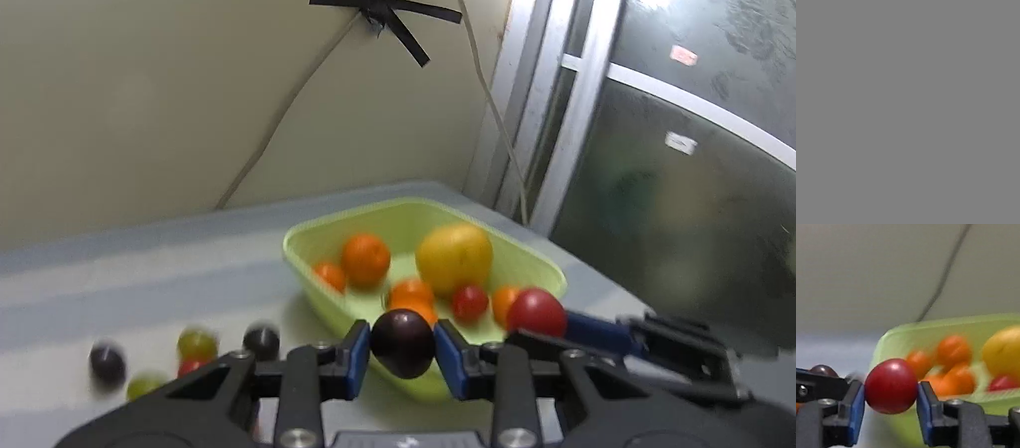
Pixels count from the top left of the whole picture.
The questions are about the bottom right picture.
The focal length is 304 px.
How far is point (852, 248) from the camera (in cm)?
53.4
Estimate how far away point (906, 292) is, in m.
0.54
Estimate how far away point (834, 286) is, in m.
0.56
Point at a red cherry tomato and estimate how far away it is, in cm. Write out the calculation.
Location: (891, 385)
Edges: (891, 358), (891, 414)
Apparent size = 414 − 358 = 56 px
Physical size ≈ 2.6 cm
Distance from the camera = focal length × physical size / apparent size = 304 × 2.6 / 56 = 14.1 cm
